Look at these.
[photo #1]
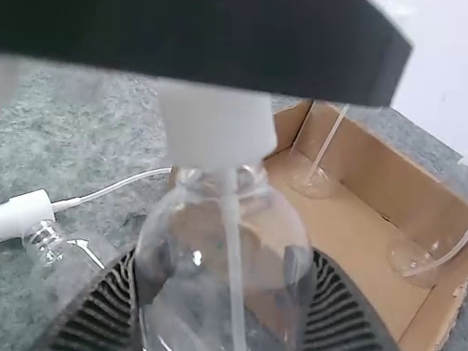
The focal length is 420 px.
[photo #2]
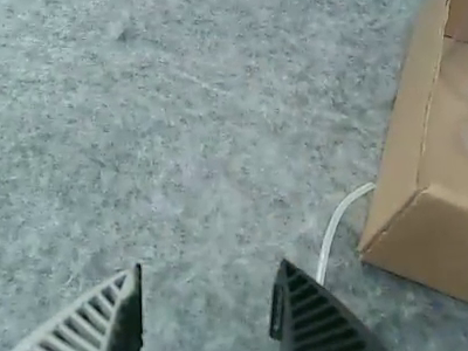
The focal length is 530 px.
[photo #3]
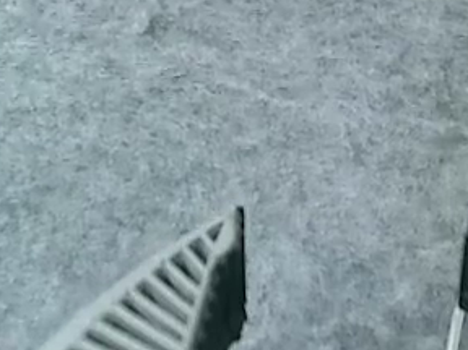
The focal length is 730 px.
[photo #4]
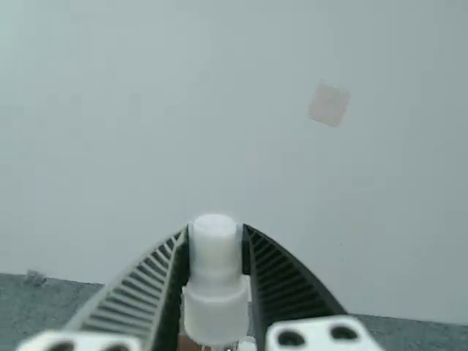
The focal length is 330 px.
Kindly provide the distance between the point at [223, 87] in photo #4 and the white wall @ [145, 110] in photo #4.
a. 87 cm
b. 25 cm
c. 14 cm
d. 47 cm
c

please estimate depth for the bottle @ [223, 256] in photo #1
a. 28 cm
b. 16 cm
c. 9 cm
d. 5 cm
c

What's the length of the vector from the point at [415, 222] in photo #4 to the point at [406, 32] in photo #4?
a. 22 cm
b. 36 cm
b

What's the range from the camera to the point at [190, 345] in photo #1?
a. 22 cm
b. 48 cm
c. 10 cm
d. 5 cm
c

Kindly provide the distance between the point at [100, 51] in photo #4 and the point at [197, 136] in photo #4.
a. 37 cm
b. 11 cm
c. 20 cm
c

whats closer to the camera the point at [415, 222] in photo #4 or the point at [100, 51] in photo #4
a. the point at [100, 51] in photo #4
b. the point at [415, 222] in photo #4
a

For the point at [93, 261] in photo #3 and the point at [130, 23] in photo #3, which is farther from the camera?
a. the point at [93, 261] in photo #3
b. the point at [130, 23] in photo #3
b

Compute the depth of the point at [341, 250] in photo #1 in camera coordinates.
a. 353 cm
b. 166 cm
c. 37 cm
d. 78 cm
c

